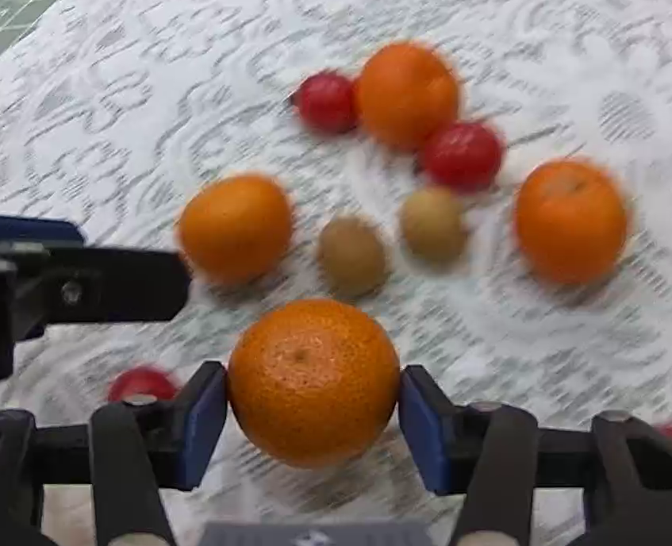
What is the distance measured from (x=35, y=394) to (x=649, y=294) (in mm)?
244

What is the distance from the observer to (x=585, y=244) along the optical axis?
0.609 ft

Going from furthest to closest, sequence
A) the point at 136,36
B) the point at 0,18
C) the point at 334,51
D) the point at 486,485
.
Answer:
the point at 0,18, the point at 136,36, the point at 334,51, the point at 486,485

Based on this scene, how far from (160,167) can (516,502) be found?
25.7 cm

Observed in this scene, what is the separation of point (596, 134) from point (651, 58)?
78 mm

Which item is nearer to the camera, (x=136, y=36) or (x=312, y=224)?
(x=312, y=224)

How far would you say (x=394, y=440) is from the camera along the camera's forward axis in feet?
0.618

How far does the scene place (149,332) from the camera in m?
0.230

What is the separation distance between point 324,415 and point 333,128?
0.173 m

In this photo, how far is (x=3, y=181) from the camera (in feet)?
1.017

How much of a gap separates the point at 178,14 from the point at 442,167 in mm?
259

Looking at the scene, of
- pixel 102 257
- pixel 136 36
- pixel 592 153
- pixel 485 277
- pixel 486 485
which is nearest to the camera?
pixel 486 485

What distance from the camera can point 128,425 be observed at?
0.290 feet

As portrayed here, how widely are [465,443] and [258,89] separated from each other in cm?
25.5

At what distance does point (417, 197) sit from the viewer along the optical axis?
218mm

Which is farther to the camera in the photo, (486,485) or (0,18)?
(0,18)

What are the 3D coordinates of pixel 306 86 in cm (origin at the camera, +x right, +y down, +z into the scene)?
(-1.3, -8.6, 26.7)

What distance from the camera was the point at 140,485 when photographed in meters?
0.071

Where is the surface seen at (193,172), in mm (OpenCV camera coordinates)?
(-69, -48, 280)

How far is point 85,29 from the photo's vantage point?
0.404 metres

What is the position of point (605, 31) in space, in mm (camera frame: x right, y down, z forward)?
(155, -134, 293)

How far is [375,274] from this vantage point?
21.3cm

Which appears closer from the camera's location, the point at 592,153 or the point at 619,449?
the point at 619,449
